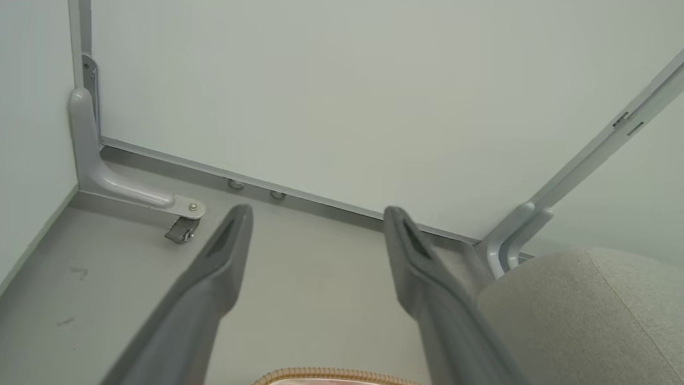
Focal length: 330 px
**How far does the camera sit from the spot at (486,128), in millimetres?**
Approx. 672 mm.

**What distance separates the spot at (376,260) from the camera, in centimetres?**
Approx. 79.5 cm.

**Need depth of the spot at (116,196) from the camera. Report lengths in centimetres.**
Approx. 51.1 cm.

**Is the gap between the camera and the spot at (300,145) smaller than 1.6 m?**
Yes.

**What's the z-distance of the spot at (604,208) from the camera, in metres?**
Approx. 0.869 m.

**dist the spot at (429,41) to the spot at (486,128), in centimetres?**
Approx. 22.1 cm.

